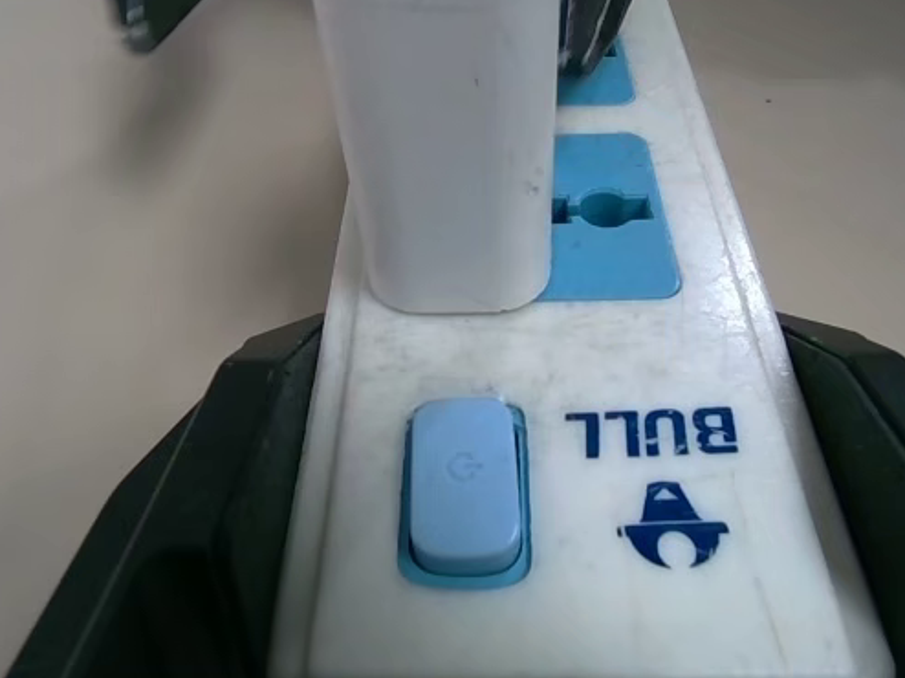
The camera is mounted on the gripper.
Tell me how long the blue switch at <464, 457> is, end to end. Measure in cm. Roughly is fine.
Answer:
2 cm.
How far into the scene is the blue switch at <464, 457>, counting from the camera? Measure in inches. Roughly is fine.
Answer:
3 in.
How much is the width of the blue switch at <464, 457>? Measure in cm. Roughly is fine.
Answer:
1 cm.
